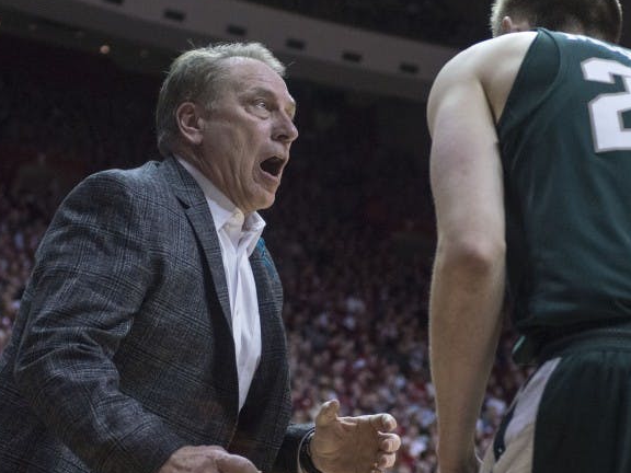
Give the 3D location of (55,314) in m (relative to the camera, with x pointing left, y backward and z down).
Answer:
(0.39, -1.88, 0.12)

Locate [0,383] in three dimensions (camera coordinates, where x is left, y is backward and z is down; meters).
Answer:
(0.52, -2.04, 0.24)

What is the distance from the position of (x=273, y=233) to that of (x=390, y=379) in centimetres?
505

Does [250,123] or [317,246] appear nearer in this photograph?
[250,123]

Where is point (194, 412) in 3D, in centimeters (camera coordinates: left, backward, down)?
(20, -203, 29)

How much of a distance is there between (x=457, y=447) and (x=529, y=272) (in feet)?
0.82

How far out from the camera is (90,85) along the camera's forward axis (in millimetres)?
21612

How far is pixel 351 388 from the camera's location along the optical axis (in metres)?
15.1

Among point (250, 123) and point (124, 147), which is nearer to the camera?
point (250, 123)

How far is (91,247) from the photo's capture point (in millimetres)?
1969

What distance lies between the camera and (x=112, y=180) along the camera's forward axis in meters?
2.05

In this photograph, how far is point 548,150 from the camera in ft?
5.33

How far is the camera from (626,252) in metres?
1.54

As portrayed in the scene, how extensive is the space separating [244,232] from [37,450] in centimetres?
58

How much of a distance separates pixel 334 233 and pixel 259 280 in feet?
61.4

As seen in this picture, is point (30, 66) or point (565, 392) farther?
point (30, 66)

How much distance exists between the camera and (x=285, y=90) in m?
2.38

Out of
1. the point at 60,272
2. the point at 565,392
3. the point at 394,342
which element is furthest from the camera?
the point at 394,342

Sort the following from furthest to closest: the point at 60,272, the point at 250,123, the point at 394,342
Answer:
the point at 394,342
the point at 250,123
the point at 60,272

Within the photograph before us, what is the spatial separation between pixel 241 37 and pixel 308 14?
1286mm

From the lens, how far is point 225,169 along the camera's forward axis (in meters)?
2.30

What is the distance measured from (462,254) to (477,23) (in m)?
21.6

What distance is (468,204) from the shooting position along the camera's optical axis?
1593 millimetres
